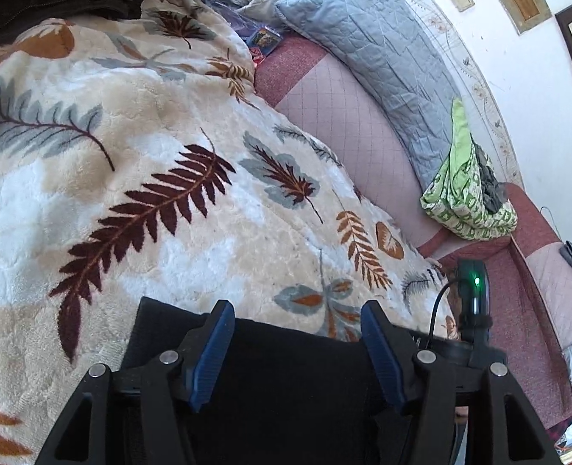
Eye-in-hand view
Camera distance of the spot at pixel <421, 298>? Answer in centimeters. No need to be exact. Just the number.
52

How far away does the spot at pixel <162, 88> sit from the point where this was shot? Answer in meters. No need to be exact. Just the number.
0.20

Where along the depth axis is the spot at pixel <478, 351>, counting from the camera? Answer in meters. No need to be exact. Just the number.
0.17

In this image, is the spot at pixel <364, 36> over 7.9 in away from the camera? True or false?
True.

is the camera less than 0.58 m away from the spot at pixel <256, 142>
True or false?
True.

